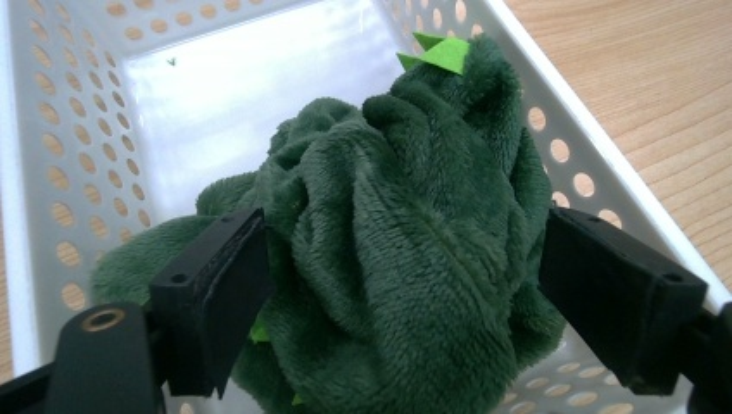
Q1. Give me the range from the camera to the white perforated basket seen at (x=52, y=128).
A1. The white perforated basket seen at (x=52, y=128) sits about 132mm away.

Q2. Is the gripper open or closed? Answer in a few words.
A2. It is open.

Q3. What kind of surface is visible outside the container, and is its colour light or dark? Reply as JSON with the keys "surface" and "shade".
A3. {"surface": "wood-grain surface", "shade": "light"}

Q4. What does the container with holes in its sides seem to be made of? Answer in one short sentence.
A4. It seems to be made of plastic.

